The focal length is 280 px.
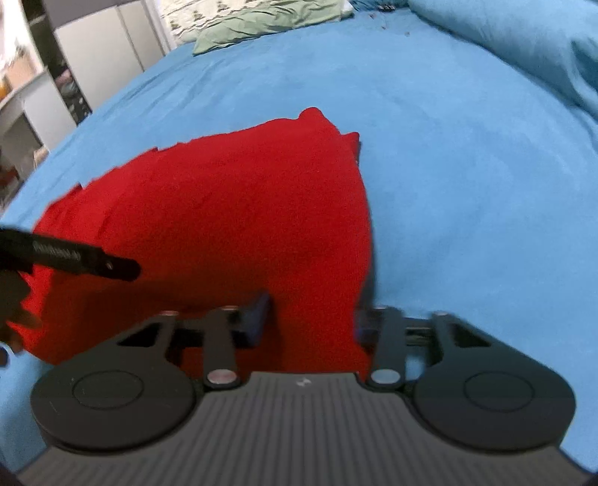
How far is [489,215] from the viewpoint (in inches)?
6.16

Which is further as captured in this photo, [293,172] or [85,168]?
[85,168]

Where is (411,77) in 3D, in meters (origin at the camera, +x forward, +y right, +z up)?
(0.339, 0.160, 0.233)

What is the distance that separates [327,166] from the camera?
0.562ft

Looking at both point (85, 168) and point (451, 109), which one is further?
point (85, 168)

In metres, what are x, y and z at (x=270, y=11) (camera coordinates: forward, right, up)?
(0.799, -0.121, 0.854)

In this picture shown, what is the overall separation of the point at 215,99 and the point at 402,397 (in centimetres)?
49.9

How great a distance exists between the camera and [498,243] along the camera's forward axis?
0.465 ft

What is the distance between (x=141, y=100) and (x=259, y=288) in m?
0.78

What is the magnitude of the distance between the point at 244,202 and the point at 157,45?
182.1 cm

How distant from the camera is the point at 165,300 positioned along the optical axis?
0.13 meters

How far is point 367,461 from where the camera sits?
35 millimetres

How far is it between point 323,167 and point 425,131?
137mm

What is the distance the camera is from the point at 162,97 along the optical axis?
0.57m

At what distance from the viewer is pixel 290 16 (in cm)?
78.1

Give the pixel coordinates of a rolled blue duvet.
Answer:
(523,40)

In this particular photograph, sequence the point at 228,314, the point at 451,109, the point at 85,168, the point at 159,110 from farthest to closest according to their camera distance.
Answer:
the point at 159,110 > the point at 85,168 > the point at 451,109 > the point at 228,314

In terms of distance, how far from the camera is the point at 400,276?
0.15 meters
